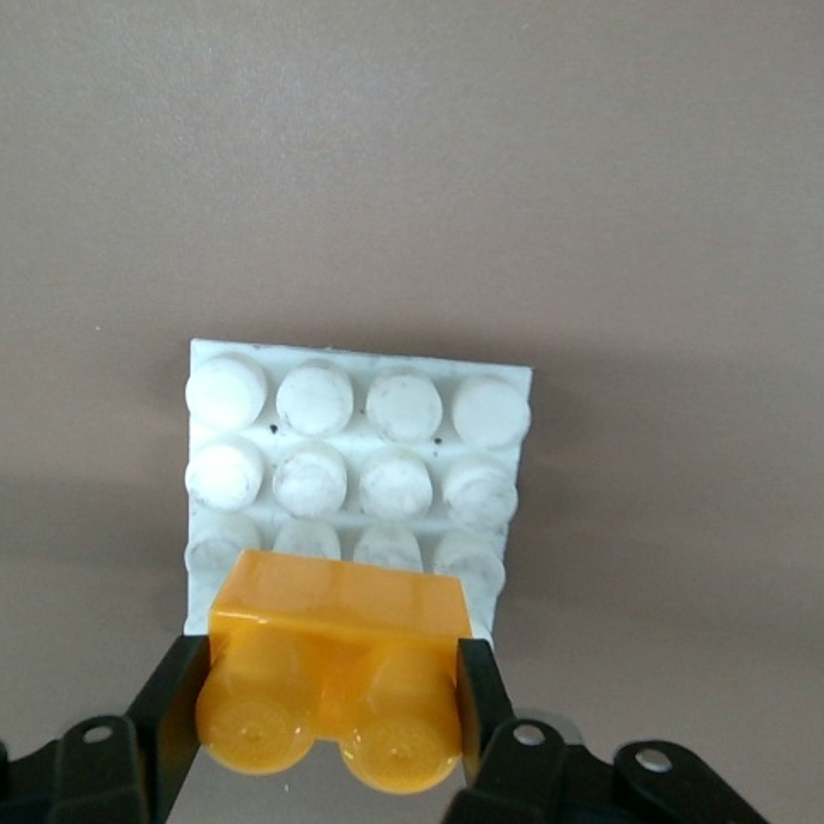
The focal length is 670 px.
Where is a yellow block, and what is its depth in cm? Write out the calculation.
Pixel: (337, 651)
Edge pixels: (212, 656), (453, 688)
Apparent span = √((453 − 212)² + (688 − 656)²) = 243 px
Real span ≈ 5.4 cm
Depth = focal length × real span / apparent span = 670 × 5.4 / 243 = 14.9 cm
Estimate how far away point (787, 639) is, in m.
0.295
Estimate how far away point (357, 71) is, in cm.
22.7
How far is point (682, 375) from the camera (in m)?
0.260
